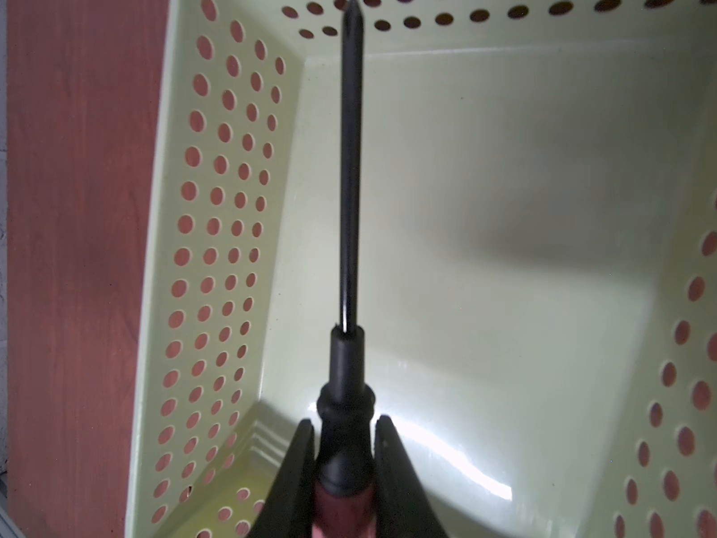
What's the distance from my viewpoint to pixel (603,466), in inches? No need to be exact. Somewhere near 5 inches.
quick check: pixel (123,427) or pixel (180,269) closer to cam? Pixel (180,269) is closest.
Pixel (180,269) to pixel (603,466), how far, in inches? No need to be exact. 8 inches
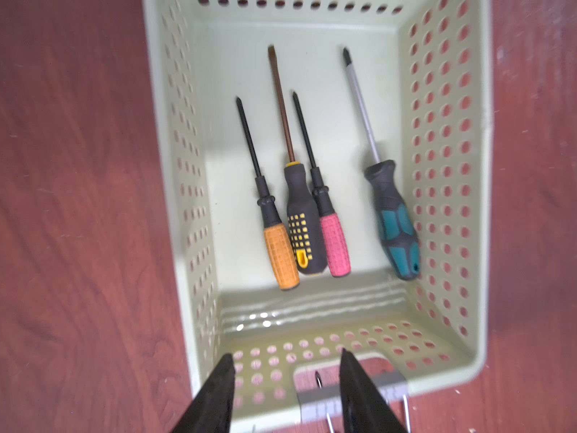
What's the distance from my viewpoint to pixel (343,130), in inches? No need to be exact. Somewhere near 9 inches.
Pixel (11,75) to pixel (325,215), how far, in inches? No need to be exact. 11 inches
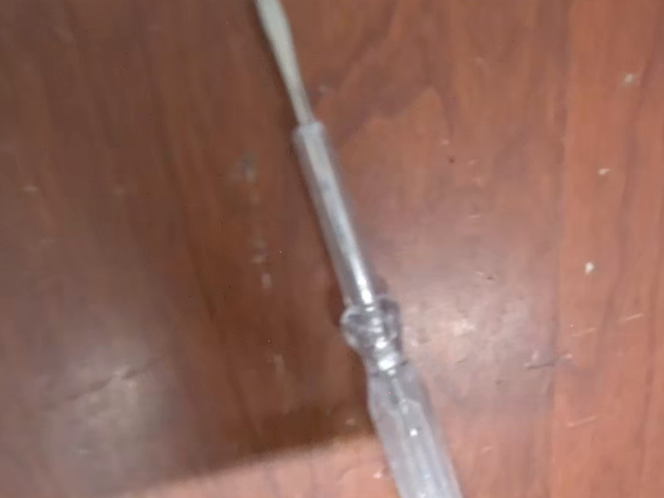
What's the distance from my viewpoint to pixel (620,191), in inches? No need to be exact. Somewhere near 5 inches.
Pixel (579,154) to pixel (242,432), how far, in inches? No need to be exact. 4 inches
